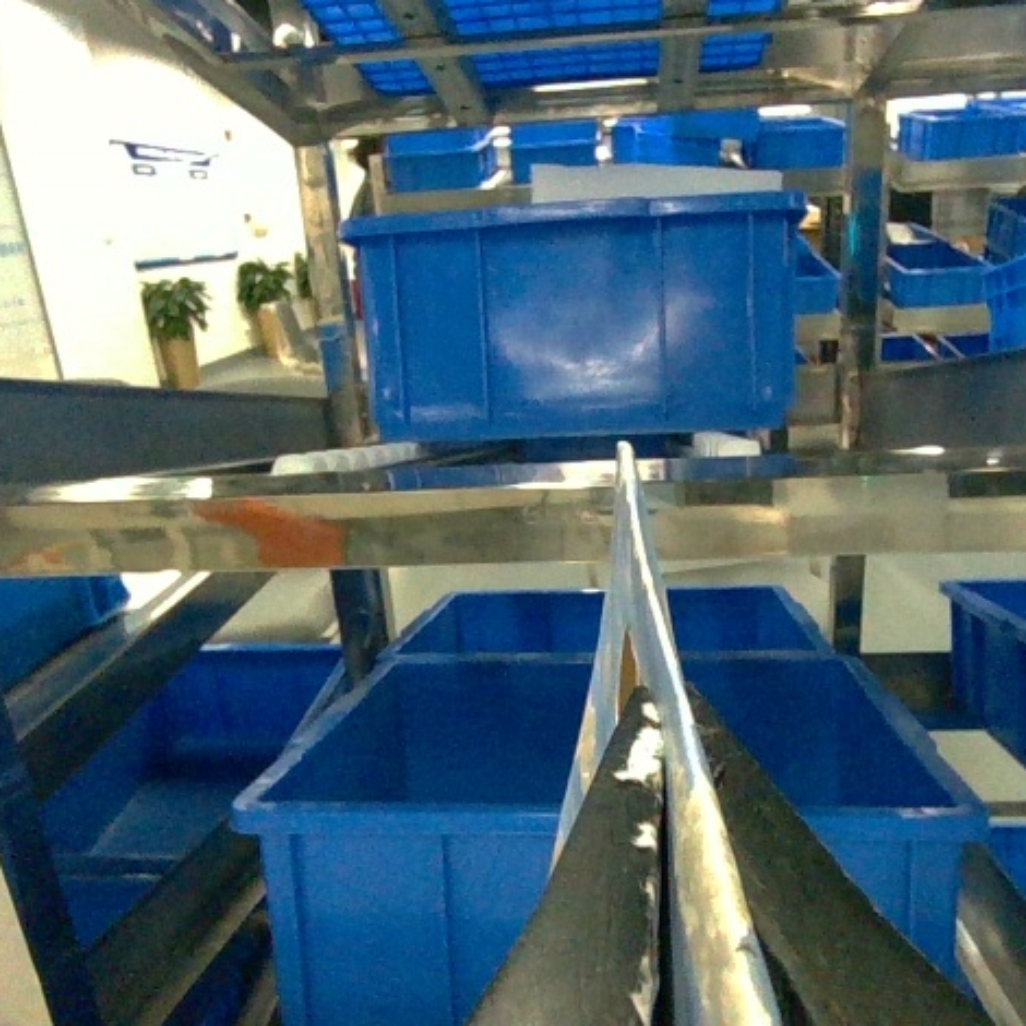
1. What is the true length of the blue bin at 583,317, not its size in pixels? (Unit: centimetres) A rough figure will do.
32 centimetres.
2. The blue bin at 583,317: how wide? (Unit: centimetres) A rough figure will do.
17 centimetres.
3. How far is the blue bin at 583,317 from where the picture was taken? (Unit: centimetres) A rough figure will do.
67 centimetres.
